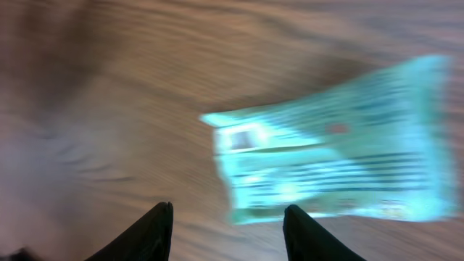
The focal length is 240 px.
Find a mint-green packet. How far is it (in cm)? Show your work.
Position in the image: (338, 152)
Opposite edges: (229, 191), (443, 134)
Span in pixels = √((443 - 229)² + (191 - 134)²) = 221 px
Real span ≈ 13.3 cm
Distance from the camera = focal length · real span / span in pixels = 240 · 13.3 / 221 = 14.4 cm
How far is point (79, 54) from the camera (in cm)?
22.9
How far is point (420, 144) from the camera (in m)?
0.125
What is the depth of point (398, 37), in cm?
12.3
